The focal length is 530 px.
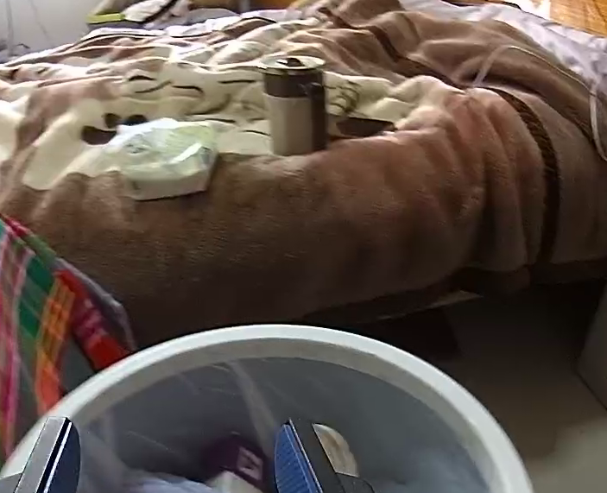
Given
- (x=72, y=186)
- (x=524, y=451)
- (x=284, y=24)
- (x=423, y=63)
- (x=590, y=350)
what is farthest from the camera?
(x=284, y=24)

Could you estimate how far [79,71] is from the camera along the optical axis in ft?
3.60

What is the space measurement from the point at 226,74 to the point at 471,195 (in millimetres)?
434

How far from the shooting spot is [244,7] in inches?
95.77

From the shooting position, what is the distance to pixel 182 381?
280 mm

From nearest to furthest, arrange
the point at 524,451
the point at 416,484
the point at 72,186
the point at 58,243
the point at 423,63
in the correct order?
the point at 416,484
the point at 58,243
the point at 72,186
the point at 524,451
the point at 423,63

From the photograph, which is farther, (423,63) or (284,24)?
(284,24)

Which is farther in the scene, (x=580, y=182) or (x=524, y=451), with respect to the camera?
(x=524, y=451)

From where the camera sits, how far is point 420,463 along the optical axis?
261 millimetres

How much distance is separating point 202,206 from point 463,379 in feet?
1.98

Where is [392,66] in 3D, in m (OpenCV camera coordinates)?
(0.207, -0.387, 1.109)

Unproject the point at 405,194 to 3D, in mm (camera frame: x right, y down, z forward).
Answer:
(123, -62, 631)

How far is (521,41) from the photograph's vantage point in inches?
33.36

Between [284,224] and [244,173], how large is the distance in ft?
0.27

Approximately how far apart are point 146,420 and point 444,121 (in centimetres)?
57.8

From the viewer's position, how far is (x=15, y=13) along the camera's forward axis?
2.20 m

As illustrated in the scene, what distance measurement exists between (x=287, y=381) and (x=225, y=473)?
0.212 ft

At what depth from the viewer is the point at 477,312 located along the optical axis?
3.551 ft

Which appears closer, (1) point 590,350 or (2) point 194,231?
(2) point 194,231

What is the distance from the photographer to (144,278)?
544mm

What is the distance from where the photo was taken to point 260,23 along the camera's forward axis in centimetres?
156.2

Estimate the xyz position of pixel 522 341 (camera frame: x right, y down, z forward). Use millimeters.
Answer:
(456, 176, 1013)

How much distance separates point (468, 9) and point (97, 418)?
1.37 meters
